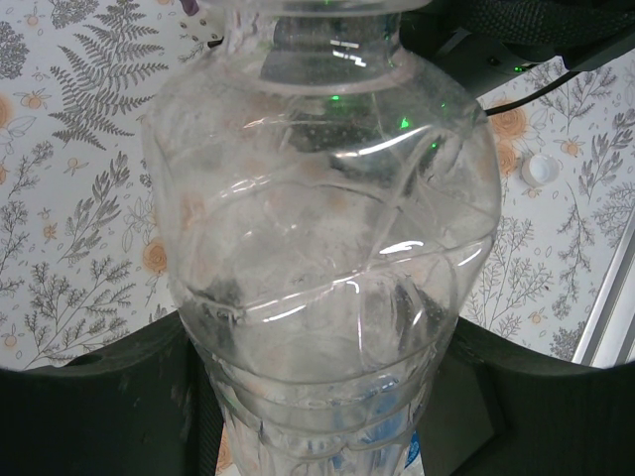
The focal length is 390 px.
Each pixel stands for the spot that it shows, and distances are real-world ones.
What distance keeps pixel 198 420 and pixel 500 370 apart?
77 mm

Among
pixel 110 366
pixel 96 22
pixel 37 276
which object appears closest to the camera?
pixel 110 366

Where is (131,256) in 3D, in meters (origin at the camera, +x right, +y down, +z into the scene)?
(-0.160, 0.015, 0.339)

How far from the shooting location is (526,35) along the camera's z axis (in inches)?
5.41

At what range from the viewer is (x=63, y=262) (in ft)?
1.098

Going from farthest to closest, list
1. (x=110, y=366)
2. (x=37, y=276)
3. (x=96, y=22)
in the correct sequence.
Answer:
1. (x=96, y=22)
2. (x=37, y=276)
3. (x=110, y=366)

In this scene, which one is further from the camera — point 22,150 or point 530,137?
point 530,137

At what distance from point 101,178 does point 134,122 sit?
0.196ft

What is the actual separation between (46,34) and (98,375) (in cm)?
42.7

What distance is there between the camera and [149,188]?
1.142 ft

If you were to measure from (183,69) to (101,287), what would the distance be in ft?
0.695

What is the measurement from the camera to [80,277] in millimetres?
334

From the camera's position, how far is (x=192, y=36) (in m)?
0.366

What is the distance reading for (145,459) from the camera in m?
0.076

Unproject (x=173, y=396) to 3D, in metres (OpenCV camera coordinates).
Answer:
(-0.031, 0.035, 0.085)

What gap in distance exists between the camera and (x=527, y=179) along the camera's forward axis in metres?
0.368

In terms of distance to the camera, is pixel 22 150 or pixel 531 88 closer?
pixel 22 150

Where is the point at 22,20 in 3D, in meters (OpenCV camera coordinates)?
(-0.272, -0.204, 0.359)

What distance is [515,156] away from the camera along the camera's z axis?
374mm

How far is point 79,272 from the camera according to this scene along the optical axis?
33.5cm

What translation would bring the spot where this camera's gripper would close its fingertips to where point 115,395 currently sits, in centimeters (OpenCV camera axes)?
(-3.3, 0.6, -8.7)

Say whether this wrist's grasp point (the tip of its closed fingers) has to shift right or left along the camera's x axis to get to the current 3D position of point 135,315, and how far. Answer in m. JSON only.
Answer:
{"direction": "left", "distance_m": 0.155}

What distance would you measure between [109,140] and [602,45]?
1.180 feet

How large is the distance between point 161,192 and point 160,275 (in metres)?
0.073

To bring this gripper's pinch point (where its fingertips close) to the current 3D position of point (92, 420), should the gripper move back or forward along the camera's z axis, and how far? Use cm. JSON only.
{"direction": "back", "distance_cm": 9.2}

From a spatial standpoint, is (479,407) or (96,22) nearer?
(479,407)

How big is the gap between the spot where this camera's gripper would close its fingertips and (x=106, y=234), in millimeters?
266
